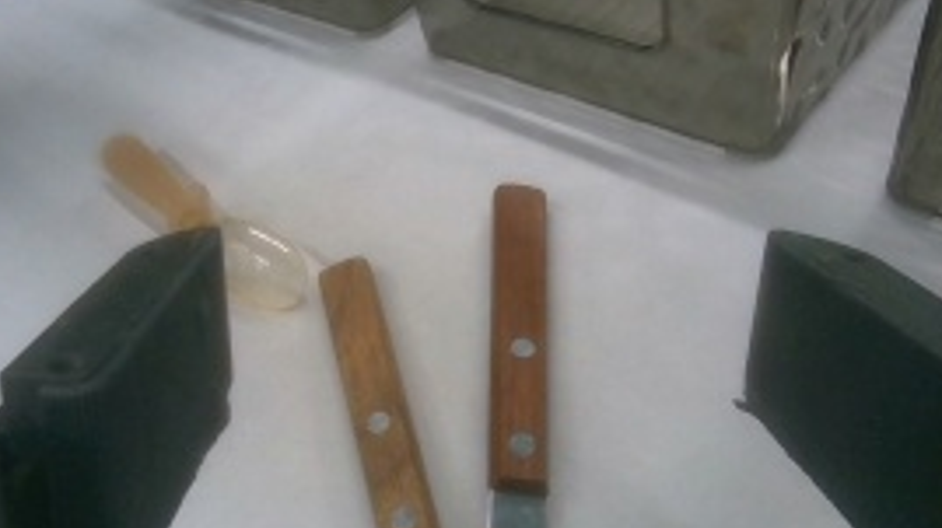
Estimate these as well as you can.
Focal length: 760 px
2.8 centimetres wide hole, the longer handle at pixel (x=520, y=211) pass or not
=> yes
